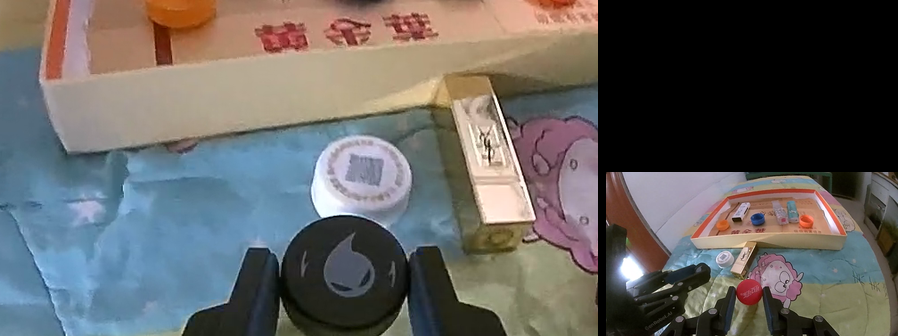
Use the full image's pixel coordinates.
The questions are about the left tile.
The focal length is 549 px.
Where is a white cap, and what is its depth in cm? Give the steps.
Location: (361, 175)
Endpoints: (314, 171), (411, 185)
Size in the image = sqrt((411 - 314)^2 + (185 - 171)^2) = 98 px
Real size: about 2.9 cm
Distance = focal length * real size / size in the image = 549 * 2.9 / 98 = 16.2 cm
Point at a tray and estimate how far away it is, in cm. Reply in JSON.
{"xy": [262, 101], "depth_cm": 17.0}
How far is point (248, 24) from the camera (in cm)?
21.7
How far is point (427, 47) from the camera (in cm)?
17.4
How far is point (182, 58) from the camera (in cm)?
19.9
